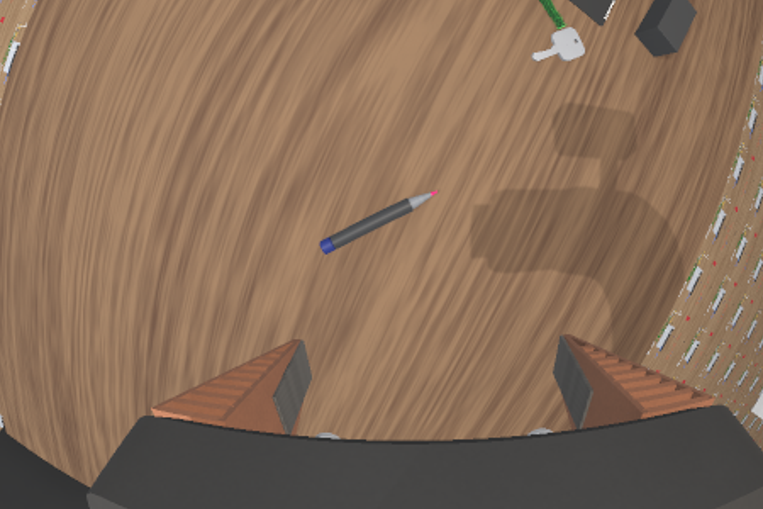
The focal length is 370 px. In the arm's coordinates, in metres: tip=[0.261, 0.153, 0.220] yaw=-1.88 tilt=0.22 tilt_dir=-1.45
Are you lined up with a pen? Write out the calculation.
Pen: at (372, 223)
Spot straight below the gripper: (383, 237)
Gap right in the image ≈ -0.008 m
Gap up in the image ≈ 0.013 m
Image right, in the arm's axes = (cos(yaw), sin(yaw)) = (cos(-1.88), sin(-1.88)) = (-0.304, -0.953)
Image up, in the arm's axes = (-sin(yaw), cos(yaw)) = (0.953, -0.304)
Move = gap right · image right + gap up · image up = -0.008 · (-0.304, -0.953) + 0.013 · (0.953, -0.304) = (0.015, 0.004) m
Goal = tip + move = (0.261, 0.153) + (0.015, 0.004) = (0.276, 0.157) m
Distance to move = √(0.015² + 0.004²) = 0.016 m
Lined up (within 0.02 m)? 0.016 < 0.02, so yes
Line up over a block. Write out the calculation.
Block: at (667, 22)
Spot straight below the gripper: (383, 237)
Gap right in the image ≈ 0.249 m
Gap up in the image ≈ 0.197 m
Image right, in the arm's axes = (cos(yaw), sin(yaw)) = (cos(-1.88), sin(-1.88)) = (-0.304, -0.953)
Image up, in the arm's axes = (-sin(yaw), cos(yaw)) = (0.953, -0.304)
Move = gap right · image right + gap up · image up = 0.249 · (-0.304, -0.953) + 0.197 · (0.953, -0.304) = (0.112, -0.297) m
Goal = tip + move = (0.261, 0.153) + (0.112, -0.297) = (0.373, -0.144) m
Distance to move = √(0.112² + (-0.297)²) = 0.317 m
Lined up to begin with (within 0.02 m)? 0.317 ≥ 0.02, so no
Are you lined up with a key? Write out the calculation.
Key: at (563, 46)
Spot straight below the gripper: (383, 237)
Gap right in the image ≈ 0.150 m
Gap up in the image ≈ 0.157 m
Image right, in the arm's axes = (cos(yaw), sin(yaw)) = (cos(-1.88), sin(-1.88)) = (-0.304, -0.953)
Image up, in the arm's axes = (-sin(yaw), cos(yaw)) = (0.953, -0.304)
Move = gap right · image right + gap up · image up = 0.150 · (-0.304, -0.953) + 0.157 · (0.953, -0.304) = (0.104, -0.191) m
Goal = tip + move = (0.261, 0.153) + (0.104, -0.191) = (0.365, -0.038) m
Distance to move = √(0.104² + (-0.191)²) = 0.217 m
Lined up (within 0.02 m)? 0.217 ≥ 0.02, so no
